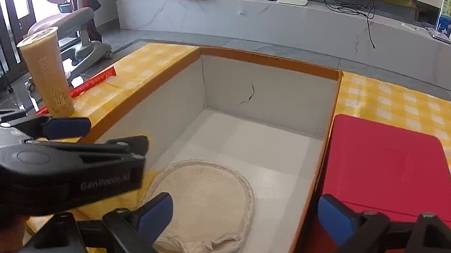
[request] For my depth test, please say which of the cream round soft hat and the red strip is the farther object.
[reply] The red strip, by depth.
[request] Roughly how long would you say the white storage box is? No need to be exact.
[reply] 19 centimeters or so.
